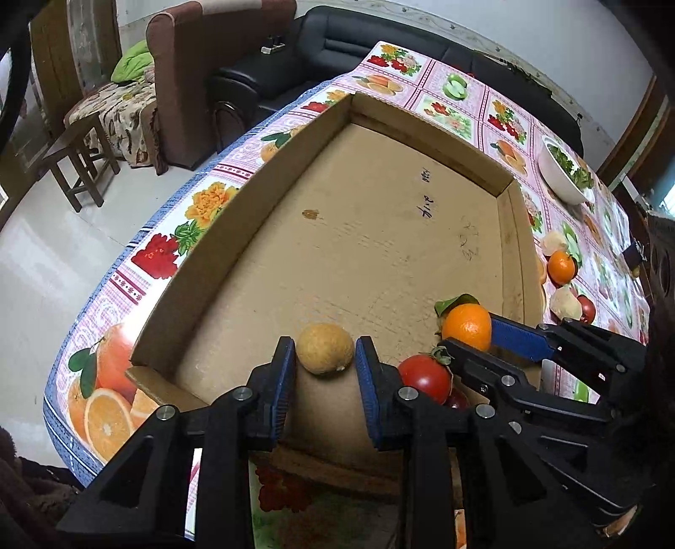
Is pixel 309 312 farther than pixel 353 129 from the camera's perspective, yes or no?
No

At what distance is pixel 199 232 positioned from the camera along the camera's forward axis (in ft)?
0.531

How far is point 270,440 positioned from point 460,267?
17.7 centimetres

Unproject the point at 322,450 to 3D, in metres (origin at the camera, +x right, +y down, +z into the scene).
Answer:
(-0.001, 0.090, 0.113)

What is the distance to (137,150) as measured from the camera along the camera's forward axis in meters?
1.128

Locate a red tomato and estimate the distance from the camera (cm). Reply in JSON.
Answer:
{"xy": [423, 376], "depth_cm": 10.8}

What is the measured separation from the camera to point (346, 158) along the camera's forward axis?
0.220m

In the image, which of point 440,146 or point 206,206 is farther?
point 440,146

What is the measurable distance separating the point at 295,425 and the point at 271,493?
42 millimetres

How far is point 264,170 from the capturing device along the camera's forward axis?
149 mm

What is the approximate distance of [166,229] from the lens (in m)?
0.159

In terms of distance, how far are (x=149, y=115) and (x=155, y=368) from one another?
142.2 centimetres

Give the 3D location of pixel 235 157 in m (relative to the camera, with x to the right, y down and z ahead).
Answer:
(-0.078, -0.106, 0.203)

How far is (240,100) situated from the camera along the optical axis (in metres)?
0.953

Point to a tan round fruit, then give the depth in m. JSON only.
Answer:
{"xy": [325, 348], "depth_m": 0.110}

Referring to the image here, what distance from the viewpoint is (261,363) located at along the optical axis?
130 millimetres

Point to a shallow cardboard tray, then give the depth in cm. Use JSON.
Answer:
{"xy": [379, 236], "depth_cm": 18.1}

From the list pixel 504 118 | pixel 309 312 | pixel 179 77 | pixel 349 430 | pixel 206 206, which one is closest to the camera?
pixel 349 430

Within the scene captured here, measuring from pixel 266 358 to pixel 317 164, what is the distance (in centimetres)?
16.1

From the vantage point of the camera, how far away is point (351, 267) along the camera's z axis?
0.165 m
